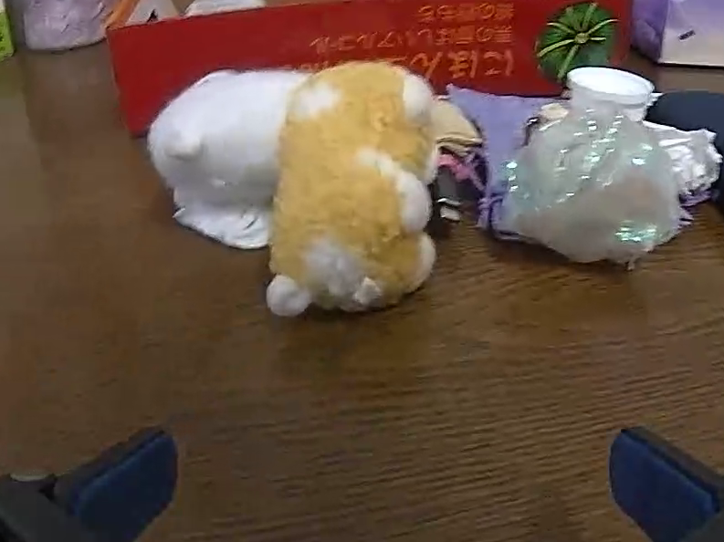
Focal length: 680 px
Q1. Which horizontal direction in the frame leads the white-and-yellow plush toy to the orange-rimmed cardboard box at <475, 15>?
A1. Right

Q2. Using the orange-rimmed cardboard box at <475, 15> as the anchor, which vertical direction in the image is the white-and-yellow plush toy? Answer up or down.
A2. Down

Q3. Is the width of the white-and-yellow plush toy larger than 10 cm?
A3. No

